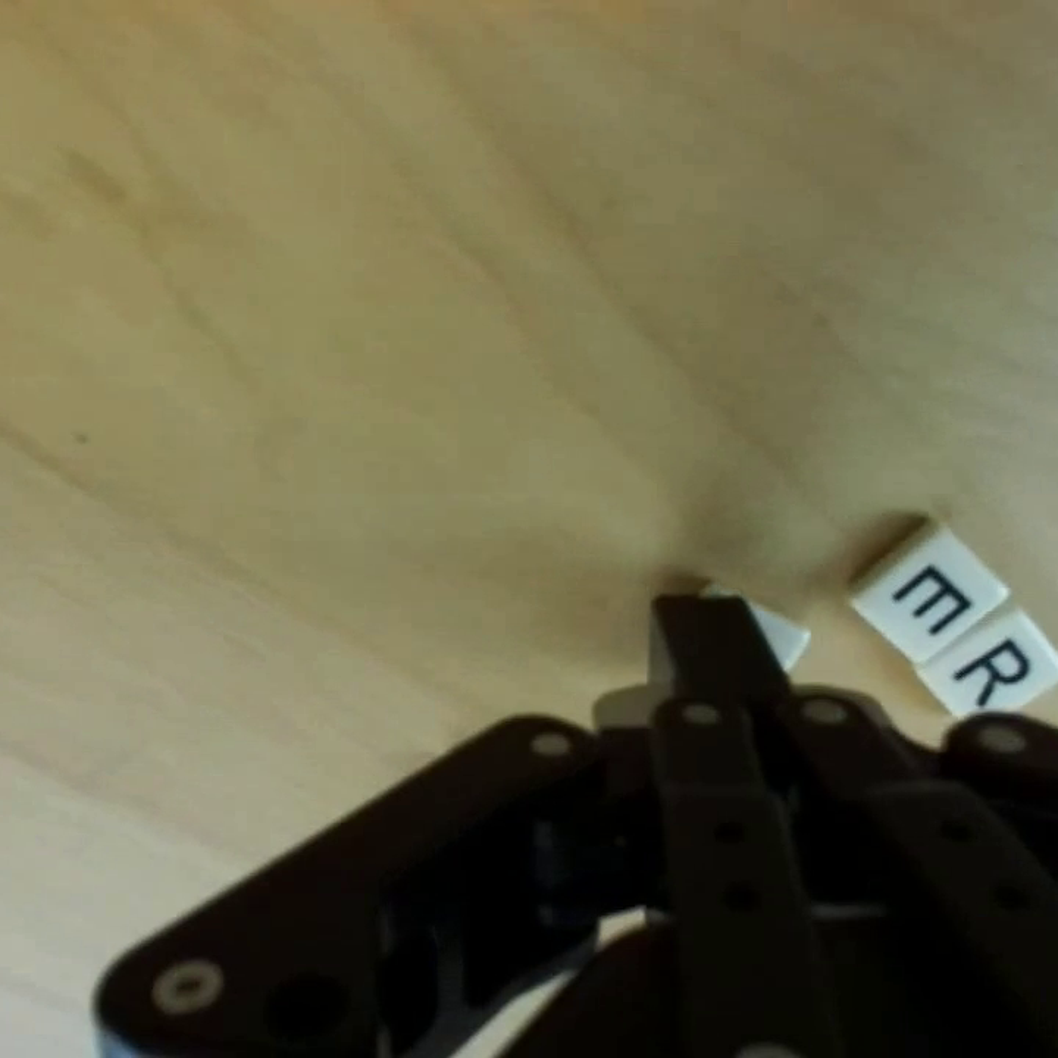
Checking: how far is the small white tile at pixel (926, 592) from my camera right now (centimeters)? About 16.9 centimeters from the camera.
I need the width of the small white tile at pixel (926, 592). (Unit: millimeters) 19 millimeters
